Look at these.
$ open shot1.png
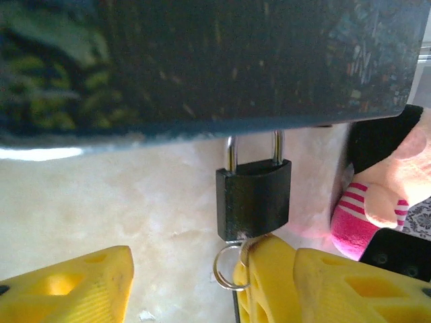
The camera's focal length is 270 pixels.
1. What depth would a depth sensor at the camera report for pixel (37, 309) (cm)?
It's roughly 5.9 cm from the lens.
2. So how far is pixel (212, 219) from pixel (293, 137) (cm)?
9.7 cm
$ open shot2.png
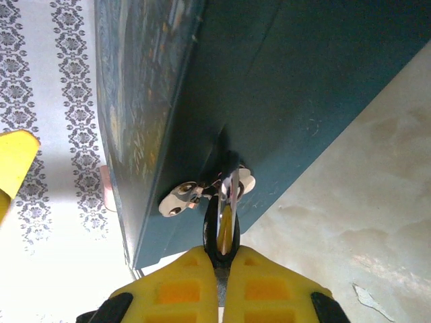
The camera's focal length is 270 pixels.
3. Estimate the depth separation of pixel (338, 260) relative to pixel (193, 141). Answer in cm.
Just about 4.2 cm.
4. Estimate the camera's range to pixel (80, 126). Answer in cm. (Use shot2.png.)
Somewhere near 69.8 cm.
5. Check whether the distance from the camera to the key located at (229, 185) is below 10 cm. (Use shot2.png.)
Yes
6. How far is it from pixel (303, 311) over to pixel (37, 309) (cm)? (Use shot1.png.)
About 7.6 cm, straight-line.
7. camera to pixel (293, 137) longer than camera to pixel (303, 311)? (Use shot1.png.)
Yes
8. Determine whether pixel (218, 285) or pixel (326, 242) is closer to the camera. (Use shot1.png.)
Pretty sure it's pixel (218, 285).
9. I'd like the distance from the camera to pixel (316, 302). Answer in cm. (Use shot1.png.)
The depth is 7.5 cm.
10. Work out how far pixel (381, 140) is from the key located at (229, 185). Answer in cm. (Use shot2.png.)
About 5.8 cm, straight-line.
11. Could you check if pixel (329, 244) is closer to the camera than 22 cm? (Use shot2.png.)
Yes
